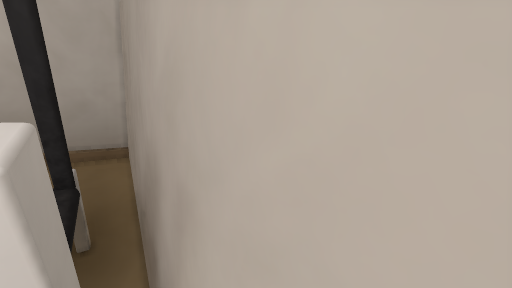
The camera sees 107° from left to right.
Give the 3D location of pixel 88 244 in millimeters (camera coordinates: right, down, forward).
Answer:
(-978, 587, 1112)

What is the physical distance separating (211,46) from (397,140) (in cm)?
18.0

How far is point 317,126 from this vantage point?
0.095 meters

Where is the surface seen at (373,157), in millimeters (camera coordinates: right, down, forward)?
(46, 5, 75)

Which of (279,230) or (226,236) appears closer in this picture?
(279,230)

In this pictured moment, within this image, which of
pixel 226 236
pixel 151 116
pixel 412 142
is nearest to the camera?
pixel 412 142

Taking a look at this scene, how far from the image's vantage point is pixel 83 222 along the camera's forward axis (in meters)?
1.035

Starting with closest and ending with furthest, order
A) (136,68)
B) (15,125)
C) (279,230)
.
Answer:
(279,230)
(15,125)
(136,68)

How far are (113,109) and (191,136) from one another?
1963mm

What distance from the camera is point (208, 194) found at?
0.731 feet

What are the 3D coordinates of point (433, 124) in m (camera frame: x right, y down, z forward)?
(0.056, -0.006, 0.060)

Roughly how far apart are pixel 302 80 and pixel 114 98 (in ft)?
6.944

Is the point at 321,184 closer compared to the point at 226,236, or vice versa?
the point at 321,184

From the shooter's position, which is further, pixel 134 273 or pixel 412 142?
pixel 134 273

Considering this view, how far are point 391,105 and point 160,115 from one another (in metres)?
0.449

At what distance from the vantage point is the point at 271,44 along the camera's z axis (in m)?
0.118

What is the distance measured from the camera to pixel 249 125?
0.472 ft

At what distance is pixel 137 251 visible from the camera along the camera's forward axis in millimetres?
1185

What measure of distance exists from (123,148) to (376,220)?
2327 millimetres

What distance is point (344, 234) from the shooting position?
0.287ft

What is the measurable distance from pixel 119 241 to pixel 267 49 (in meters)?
1.558

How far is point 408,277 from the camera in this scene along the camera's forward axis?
69mm

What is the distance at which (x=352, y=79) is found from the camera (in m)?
0.080
